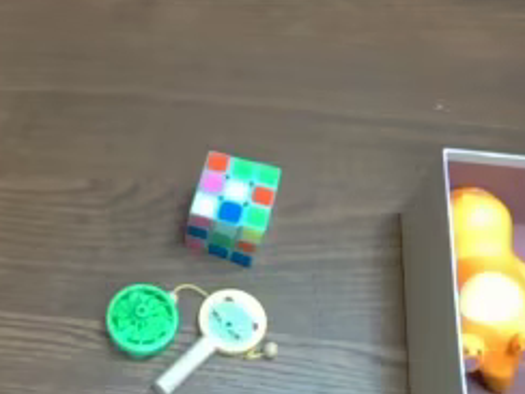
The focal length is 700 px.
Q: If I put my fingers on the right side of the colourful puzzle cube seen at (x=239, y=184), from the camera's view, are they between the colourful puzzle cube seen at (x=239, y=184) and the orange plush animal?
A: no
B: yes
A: B: yes
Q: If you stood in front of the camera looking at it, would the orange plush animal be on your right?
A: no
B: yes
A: A: no
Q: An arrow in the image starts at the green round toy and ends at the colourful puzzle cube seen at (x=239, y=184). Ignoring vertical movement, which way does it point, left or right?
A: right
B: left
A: A: right
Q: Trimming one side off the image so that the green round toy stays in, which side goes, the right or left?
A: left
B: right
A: B: right
